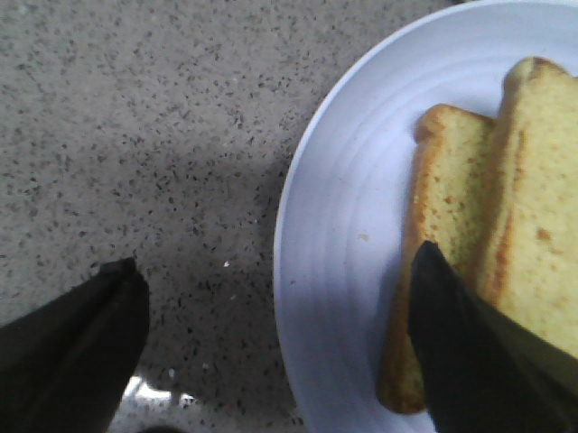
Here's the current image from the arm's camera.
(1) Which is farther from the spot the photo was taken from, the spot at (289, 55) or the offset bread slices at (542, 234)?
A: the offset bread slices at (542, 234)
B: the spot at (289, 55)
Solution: B
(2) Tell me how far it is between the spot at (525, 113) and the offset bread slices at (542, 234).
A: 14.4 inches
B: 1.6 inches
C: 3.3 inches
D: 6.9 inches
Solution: B
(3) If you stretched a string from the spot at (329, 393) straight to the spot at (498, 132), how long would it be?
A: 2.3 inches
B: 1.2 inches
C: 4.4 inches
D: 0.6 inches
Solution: C
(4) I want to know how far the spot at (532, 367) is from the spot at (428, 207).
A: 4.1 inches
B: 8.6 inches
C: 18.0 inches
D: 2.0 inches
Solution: A
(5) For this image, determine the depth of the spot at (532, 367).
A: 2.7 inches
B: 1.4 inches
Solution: A
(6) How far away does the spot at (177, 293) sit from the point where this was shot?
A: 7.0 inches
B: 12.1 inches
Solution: A
